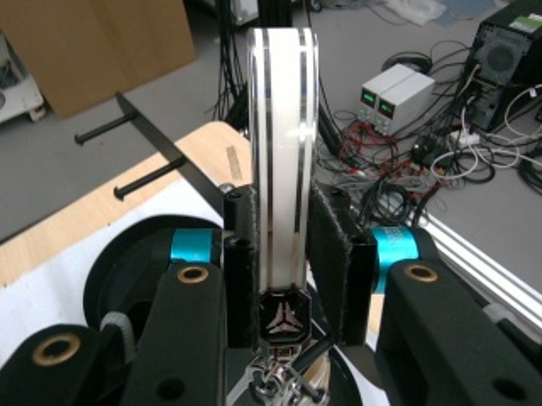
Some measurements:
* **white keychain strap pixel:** [282, 153]
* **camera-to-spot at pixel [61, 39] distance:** 1.4 m
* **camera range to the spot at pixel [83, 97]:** 1.6 m
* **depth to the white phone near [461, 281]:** White phone not visible
